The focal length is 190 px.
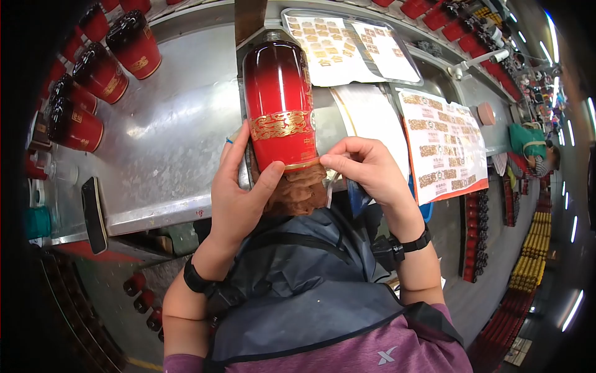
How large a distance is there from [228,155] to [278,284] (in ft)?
0.696

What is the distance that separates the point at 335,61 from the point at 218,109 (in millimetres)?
259

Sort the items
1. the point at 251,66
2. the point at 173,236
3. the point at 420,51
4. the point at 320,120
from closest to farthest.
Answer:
1. the point at 251,66
2. the point at 320,120
3. the point at 420,51
4. the point at 173,236

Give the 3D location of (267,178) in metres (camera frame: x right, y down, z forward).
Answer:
(-0.049, -0.010, 0.200)

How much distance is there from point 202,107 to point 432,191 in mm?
529

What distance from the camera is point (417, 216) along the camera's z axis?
0.790ft

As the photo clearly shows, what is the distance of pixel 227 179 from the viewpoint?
20.1cm

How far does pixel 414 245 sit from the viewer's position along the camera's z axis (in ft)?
0.835

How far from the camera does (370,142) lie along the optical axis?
23.8 cm

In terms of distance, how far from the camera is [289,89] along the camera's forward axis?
202 mm

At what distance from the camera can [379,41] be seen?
0.386 m

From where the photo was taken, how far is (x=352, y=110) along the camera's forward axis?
0.354 m

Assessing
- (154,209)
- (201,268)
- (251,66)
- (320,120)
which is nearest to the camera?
(251,66)

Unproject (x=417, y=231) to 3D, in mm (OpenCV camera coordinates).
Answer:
(154, 64, 249)

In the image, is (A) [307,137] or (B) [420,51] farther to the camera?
(B) [420,51]

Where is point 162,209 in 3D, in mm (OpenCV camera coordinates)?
(-253, 35, 245)

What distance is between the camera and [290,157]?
210mm

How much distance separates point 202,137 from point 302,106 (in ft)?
0.604

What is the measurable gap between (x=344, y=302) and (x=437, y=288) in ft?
0.718

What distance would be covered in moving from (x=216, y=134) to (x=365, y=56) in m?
0.380

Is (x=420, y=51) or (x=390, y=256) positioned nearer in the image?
(x=390, y=256)

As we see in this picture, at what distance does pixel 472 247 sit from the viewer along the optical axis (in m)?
1.342

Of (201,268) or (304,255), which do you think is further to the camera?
(304,255)
